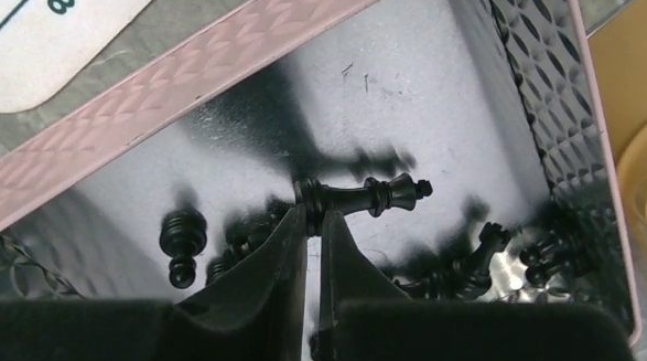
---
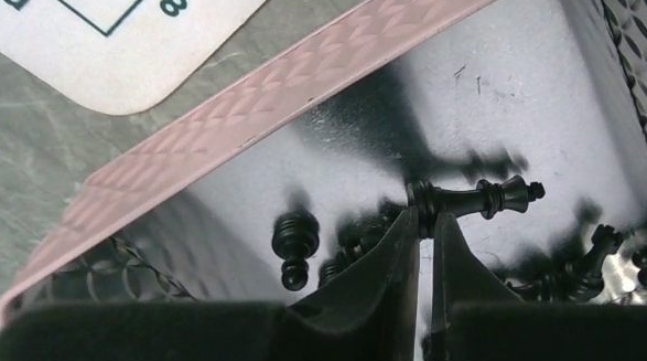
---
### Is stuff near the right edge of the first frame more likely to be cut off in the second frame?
yes

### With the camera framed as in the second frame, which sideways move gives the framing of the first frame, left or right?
right

